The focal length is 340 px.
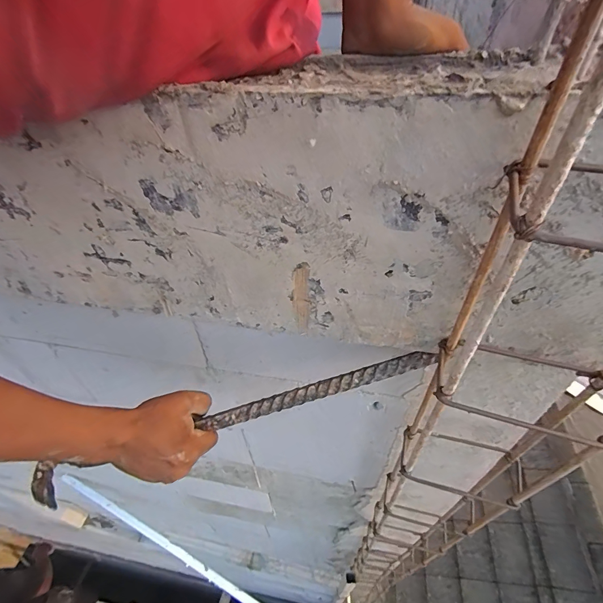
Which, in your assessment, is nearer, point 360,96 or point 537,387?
point 360,96

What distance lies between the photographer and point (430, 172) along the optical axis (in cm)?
23.0

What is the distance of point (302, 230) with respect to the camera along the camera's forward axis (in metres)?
0.28

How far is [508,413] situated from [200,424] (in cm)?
41.0

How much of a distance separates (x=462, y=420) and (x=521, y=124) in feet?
1.41

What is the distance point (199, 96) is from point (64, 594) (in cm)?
286.5

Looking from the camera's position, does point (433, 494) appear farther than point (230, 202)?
Yes

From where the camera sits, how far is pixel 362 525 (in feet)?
3.28

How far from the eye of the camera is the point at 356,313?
0.34 meters

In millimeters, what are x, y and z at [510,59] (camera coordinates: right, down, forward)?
(166, -192, 273)

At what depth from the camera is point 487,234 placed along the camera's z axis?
0.829ft

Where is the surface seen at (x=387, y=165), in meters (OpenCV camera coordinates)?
(0.058, -0.092, 0.233)

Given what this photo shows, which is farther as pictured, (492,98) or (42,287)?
(42,287)

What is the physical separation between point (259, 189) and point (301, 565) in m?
2.13

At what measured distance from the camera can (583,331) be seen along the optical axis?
0.30 meters

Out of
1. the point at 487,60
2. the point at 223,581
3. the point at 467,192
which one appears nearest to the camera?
the point at 467,192

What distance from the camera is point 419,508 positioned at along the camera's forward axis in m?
0.78

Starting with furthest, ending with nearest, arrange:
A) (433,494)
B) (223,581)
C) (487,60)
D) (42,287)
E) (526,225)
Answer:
1. (223,581)
2. (433,494)
3. (42,287)
4. (487,60)
5. (526,225)

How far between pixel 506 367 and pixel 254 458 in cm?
60.4

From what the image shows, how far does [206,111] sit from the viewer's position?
233 millimetres

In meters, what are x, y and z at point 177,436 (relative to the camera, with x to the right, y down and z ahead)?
(-0.125, 0.135, 0.345)

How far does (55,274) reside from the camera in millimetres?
398

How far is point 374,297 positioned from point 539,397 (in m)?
0.29
